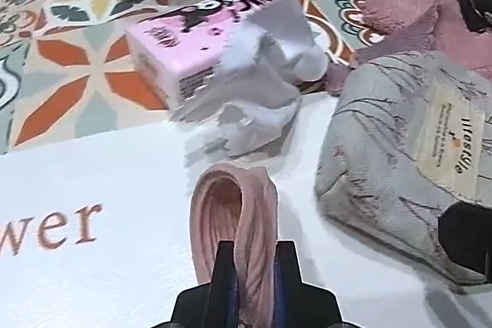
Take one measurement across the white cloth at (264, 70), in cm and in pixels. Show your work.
Real size ~ 7.1 cm
Opposite edges: (212, 145), (303, 15)
Size in the image = sqrt((303 - 212)**2 + (145 - 15)**2) = 159 px
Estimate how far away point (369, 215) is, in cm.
12.5
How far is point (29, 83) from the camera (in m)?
0.200
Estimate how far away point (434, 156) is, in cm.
13.7
